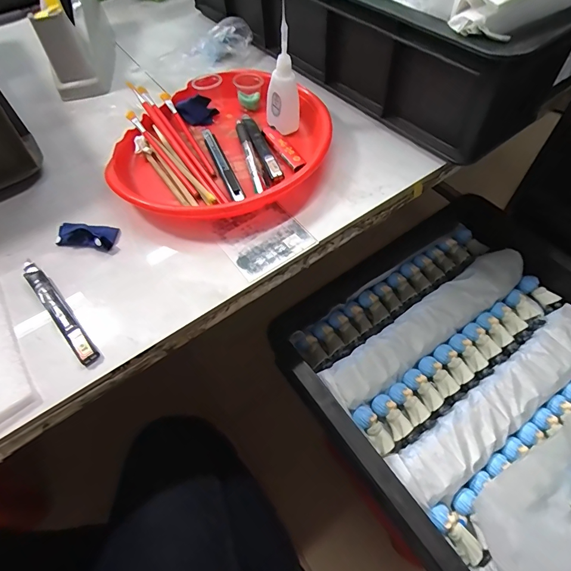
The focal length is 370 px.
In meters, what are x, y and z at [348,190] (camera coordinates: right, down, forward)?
(0.069, -0.103, 0.399)

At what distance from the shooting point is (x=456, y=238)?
59.8 cm

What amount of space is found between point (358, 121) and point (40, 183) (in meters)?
0.40

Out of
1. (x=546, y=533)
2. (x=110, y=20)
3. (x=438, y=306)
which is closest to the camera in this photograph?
(x=546, y=533)

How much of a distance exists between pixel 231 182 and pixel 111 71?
33.5 centimetres

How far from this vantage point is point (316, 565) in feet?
2.69

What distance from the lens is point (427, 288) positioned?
53.9cm

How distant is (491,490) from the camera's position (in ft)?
1.25

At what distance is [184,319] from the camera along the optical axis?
1.056 feet

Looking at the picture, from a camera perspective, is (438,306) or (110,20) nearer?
(438,306)

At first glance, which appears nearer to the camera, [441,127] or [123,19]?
[441,127]

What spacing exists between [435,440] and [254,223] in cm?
32.4

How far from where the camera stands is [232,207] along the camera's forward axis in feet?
1.17

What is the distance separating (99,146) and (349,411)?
0.52m

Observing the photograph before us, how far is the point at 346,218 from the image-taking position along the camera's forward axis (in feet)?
1.24

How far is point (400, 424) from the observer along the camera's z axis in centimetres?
43.6

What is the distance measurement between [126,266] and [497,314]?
0.48 metres

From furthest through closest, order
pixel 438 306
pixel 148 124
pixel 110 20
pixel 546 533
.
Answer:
pixel 110 20 → pixel 438 306 → pixel 148 124 → pixel 546 533

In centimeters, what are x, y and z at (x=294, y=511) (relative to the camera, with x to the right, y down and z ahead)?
(2.1, 54.2, 88.3)

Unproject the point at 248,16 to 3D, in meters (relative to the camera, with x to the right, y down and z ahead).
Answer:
(-0.054, -0.400, 0.547)

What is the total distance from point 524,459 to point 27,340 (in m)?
0.52

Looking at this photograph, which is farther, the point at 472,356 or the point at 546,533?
the point at 472,356

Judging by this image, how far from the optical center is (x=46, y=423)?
297 mm
